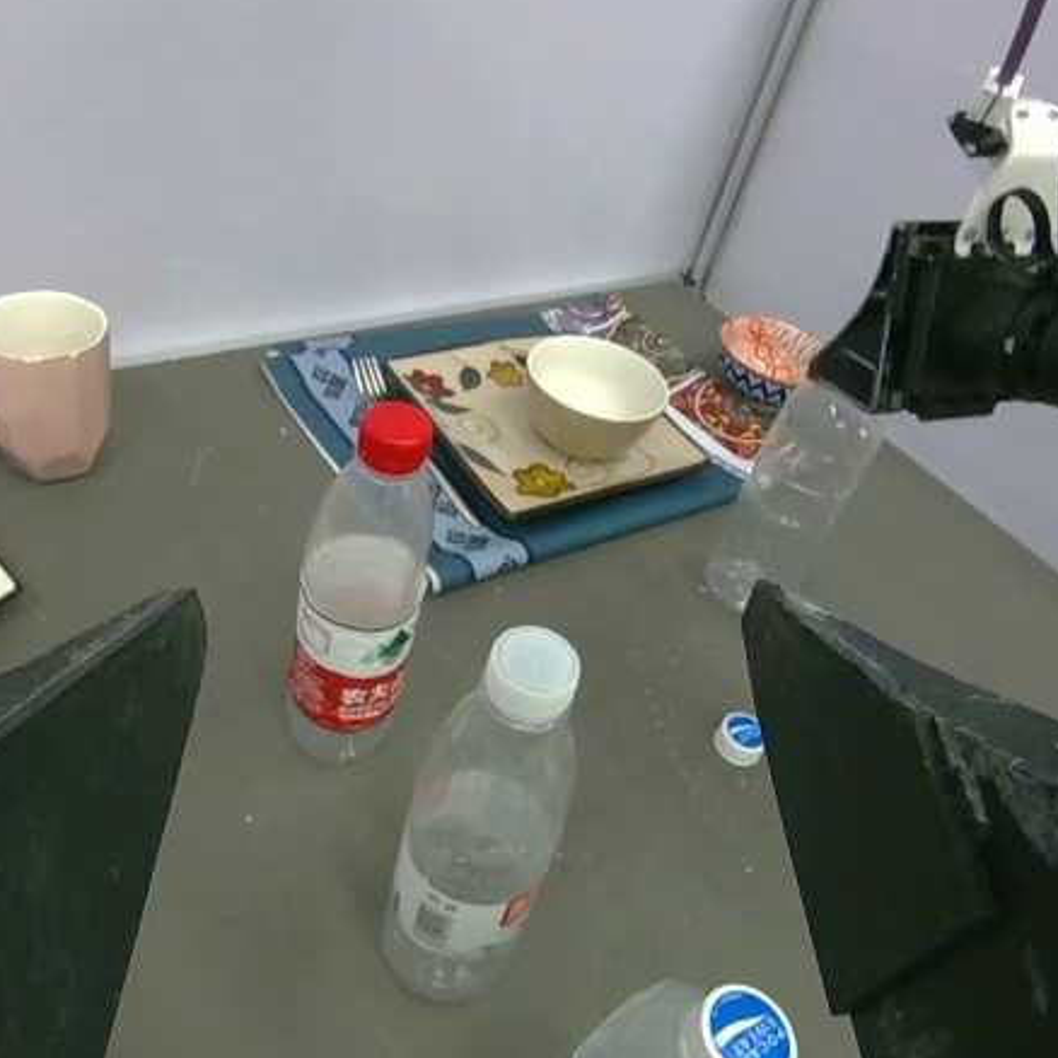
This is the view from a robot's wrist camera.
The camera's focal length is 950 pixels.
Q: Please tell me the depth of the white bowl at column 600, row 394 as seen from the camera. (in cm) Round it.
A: approx. 79 cm
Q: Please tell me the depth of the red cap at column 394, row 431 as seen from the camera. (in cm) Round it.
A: approx. 40 cm
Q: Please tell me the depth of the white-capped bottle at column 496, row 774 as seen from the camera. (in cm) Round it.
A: approx. 34 cm
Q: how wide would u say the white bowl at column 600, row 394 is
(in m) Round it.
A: approx. 0.11 m
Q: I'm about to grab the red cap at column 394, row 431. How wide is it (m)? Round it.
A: approx. 0.03 m
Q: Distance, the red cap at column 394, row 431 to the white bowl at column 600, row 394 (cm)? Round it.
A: approx. 42 cm
